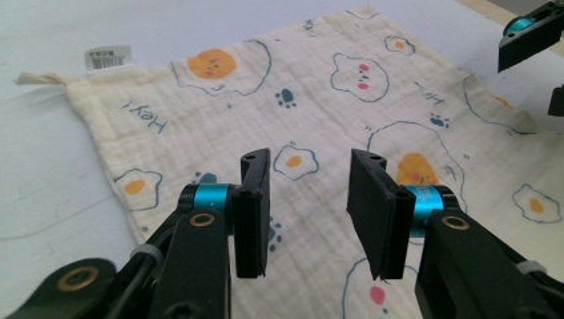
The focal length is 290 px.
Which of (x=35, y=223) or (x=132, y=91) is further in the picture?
(x=132, y=91)

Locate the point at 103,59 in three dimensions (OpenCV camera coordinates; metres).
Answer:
(-0.133, -0.075, 0.213)

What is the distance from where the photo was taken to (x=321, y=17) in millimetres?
287

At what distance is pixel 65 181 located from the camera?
15.5cm

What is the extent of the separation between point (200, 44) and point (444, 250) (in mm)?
235

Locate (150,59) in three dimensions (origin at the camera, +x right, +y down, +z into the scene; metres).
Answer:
(-0.100, -0.077, 0.220)

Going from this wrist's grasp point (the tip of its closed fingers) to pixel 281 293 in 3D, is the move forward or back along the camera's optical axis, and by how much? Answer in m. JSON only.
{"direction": "forward", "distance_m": 0.023}

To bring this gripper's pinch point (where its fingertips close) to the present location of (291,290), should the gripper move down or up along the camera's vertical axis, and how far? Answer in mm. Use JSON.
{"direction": "down", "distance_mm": 55}

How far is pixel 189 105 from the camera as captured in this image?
0.197 metres

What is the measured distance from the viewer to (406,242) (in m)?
0.075

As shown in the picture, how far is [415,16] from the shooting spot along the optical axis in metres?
0.316

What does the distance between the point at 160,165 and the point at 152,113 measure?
0.042 meters

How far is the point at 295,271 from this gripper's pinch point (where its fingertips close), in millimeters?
57

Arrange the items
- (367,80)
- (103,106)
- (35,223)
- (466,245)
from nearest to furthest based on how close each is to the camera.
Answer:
(466,245)
(35,223)
(103,106)
(367,80)

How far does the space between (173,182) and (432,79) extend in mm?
230

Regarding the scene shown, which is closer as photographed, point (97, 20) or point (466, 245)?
point (466, 245)

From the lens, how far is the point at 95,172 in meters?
0.160

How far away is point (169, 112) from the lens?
0.191 meters

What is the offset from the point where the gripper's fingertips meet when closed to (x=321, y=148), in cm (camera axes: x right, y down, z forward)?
(1.6, -1.5, 7.7)

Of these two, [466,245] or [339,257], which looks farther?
[339,257]

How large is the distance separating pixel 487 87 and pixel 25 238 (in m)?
0.344

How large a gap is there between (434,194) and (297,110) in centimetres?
13.9

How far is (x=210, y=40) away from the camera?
24.3cm

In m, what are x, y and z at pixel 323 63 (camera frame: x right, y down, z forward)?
(0.035, -0.082, 0.245)

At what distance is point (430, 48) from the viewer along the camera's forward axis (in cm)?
28.1

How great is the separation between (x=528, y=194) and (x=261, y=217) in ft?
0.669

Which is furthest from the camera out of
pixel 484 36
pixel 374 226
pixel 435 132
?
pixel 484 36
